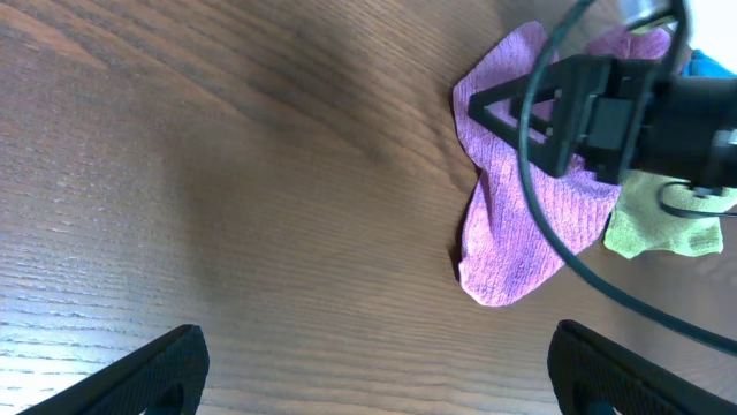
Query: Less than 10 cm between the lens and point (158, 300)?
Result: No
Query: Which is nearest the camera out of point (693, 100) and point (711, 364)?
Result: point (693, 100)
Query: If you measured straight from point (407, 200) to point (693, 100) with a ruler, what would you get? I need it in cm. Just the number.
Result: 17.7
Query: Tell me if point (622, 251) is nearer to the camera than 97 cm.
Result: Yes
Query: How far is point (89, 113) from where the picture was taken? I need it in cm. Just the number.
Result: 19.3
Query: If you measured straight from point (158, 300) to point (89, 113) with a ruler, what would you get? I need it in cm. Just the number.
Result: 10.5
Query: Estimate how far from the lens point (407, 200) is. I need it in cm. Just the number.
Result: 28.9
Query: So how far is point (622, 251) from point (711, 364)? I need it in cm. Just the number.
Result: 28.9
